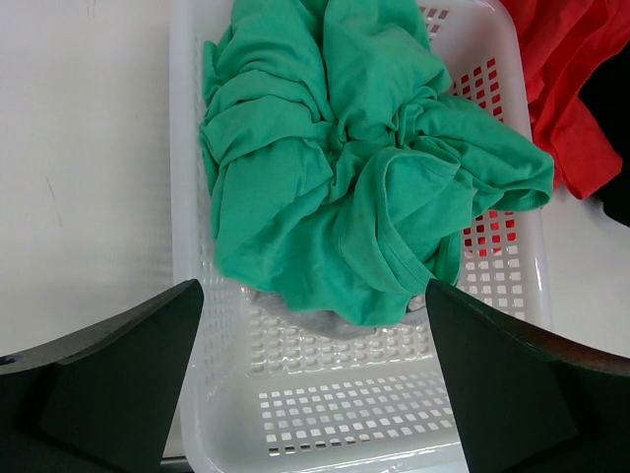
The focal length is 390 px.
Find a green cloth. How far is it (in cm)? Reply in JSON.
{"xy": [350, 172], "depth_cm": 26.2}
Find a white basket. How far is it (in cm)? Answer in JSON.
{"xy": [279, 398], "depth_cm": 31.3}
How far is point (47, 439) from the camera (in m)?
0.067
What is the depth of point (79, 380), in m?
0.074
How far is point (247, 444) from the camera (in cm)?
25.3
